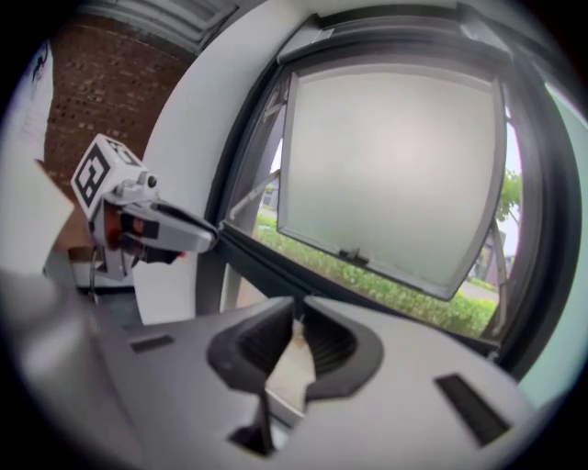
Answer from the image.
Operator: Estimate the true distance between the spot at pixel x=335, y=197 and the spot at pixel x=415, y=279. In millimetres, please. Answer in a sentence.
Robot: A straight line from the spot at pixel x=335, y=197 to the spot at pixel x=415, y=279 would be 431 millimeters long.
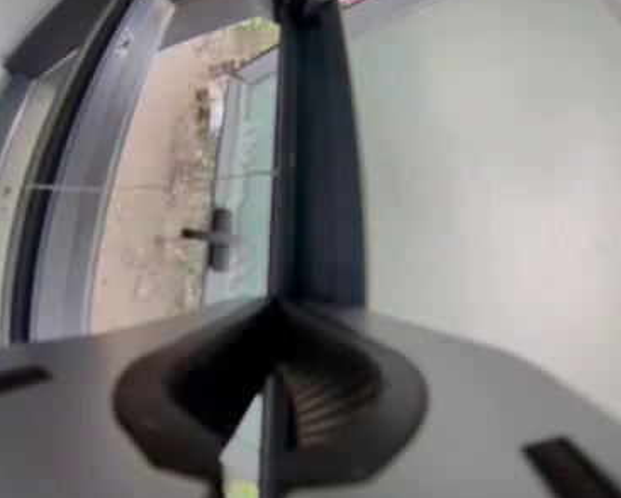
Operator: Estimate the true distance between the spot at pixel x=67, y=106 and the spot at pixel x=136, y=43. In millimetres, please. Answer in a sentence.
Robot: A straight line from the spot at pixel x=67, y=106 to the spot at pixel x=136, y=43 would be 178 millimeters long.
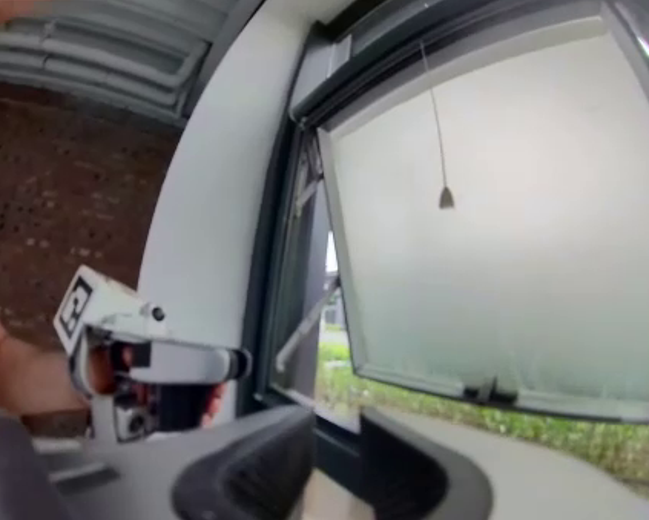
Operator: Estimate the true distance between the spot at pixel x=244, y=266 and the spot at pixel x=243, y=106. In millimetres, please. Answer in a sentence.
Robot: A straight line from the spot at pixel x=244, y=266 to the spot at pixel x=243, y=106 would be 476 millimeters long.
